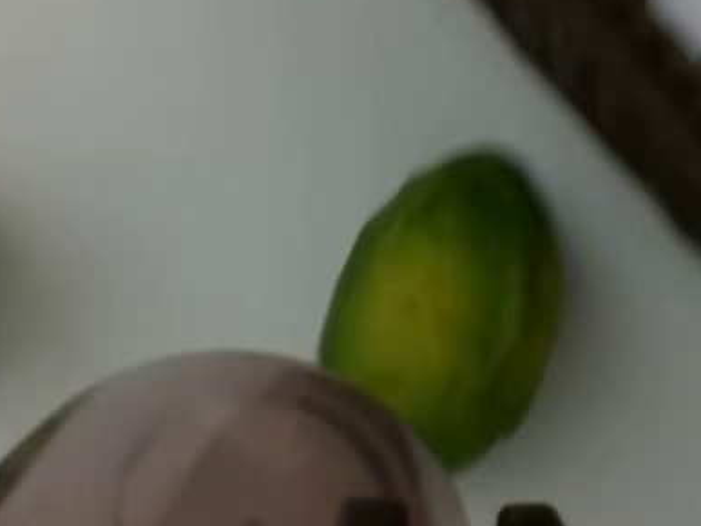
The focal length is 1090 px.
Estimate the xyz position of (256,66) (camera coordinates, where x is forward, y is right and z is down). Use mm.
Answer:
(323, -27, -57)

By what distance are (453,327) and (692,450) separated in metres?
0.09

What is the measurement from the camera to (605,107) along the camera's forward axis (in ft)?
0.94

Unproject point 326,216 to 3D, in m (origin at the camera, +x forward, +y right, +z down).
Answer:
(0.313, -0.007, -0.013)

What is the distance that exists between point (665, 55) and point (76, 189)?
16.7 centimetres

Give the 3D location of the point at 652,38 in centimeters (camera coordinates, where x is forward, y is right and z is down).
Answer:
(25.1, 7.0, -5.2)

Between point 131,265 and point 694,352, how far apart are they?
16.0 cm

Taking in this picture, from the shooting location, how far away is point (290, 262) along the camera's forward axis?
31.1cm

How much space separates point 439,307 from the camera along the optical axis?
10.31 inches

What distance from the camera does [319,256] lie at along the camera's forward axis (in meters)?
0.31

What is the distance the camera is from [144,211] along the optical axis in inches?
12.45

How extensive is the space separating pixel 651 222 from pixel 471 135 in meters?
0.06

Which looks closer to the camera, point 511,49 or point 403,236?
point 403,236

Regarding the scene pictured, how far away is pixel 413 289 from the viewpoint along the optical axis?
0.865 ft

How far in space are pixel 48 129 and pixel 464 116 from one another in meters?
0.12

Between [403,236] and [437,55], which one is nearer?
[403,236]

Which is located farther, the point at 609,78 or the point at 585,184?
the point at 585,184

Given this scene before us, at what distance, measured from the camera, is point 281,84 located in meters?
0.32

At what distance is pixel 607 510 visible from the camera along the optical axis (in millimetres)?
294

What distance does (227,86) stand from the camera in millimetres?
322

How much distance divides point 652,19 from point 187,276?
0.472ft
